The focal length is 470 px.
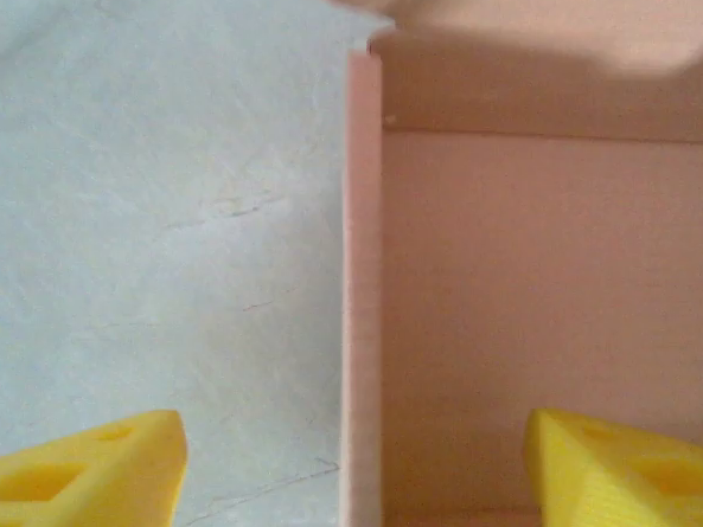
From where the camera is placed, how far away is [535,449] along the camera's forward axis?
90 mm

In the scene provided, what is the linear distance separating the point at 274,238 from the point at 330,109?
1.59 inches

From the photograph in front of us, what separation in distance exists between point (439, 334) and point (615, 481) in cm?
6.9

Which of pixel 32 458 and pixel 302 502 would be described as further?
pixel 302 502

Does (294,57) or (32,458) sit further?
(294,57)

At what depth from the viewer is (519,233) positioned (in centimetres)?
13.4

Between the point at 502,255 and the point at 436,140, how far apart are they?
0.038 meters

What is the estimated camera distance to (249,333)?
0.135m

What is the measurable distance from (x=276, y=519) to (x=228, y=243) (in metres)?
0.083

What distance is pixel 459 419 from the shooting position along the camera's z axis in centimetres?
12.6

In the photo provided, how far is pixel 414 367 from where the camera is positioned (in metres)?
0.129

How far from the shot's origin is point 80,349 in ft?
0.438

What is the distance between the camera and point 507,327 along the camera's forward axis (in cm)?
13.3

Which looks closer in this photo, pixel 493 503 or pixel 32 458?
pixel 32 458

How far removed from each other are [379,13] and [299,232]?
67 mm

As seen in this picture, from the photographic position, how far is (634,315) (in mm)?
135

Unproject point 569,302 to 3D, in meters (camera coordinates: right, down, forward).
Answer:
(0.063, 0.011, 0.134)

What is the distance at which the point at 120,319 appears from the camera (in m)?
0.134

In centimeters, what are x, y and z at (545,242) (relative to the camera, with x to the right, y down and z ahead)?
(5.6, -0.6, 13.4)

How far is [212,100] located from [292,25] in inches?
1.23

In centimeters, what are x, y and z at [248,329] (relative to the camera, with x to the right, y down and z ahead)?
(-3.0, 1.9, 13.5)
